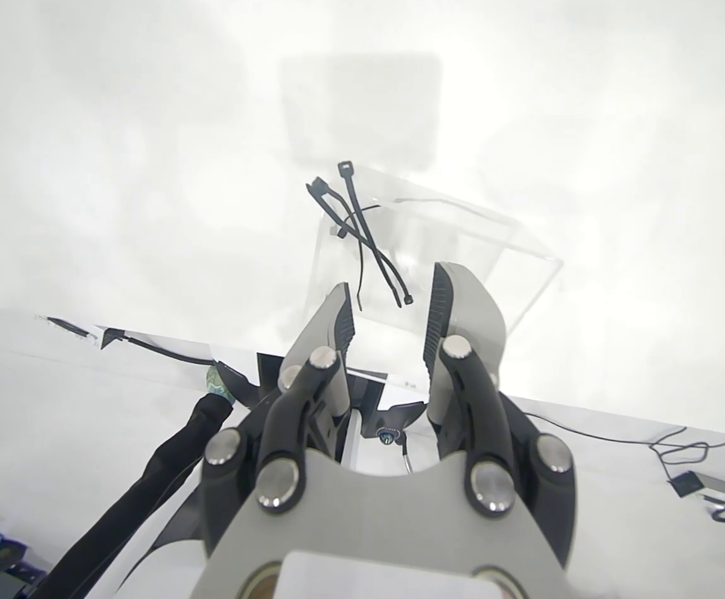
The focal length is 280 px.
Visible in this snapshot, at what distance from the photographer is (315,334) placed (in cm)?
10.3

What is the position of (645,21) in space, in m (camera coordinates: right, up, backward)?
(0.102, 0.100, -0.085)

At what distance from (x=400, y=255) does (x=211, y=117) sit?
110mm

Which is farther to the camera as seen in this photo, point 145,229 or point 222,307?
point 222,307

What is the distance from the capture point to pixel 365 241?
0.143 m

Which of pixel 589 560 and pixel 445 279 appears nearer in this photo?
pixel 445 279

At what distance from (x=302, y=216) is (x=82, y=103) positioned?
109 millimetres

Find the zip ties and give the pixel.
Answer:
(364, 238)

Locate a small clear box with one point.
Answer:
[513,275]

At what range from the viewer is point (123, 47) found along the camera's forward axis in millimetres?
121

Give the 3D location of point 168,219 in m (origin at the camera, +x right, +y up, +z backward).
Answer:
(-0.107, 0.046, -0.165)

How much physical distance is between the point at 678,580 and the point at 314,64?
11.444 ft

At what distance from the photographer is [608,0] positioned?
85 mm

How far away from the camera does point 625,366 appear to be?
6.76 inches

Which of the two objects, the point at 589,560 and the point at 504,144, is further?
the point at 589,560

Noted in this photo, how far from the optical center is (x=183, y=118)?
5.25 inches

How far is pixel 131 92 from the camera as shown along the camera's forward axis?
0.431 feet

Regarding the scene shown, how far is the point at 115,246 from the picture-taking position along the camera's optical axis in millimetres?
181

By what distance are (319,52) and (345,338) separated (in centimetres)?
11.5
